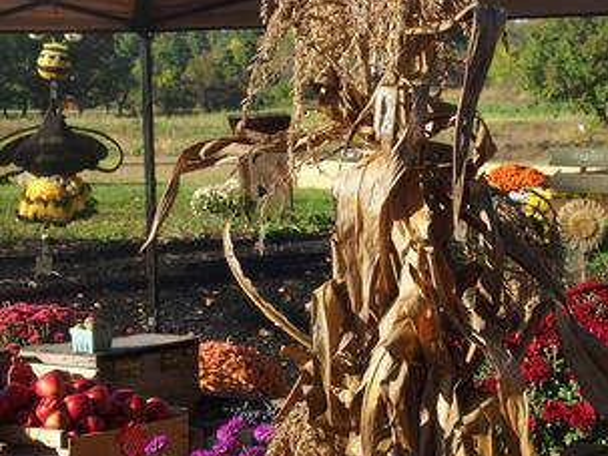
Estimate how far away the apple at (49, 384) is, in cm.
503.0
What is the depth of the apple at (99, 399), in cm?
507.0
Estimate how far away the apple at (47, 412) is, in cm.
492.0
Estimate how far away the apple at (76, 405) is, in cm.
495.0
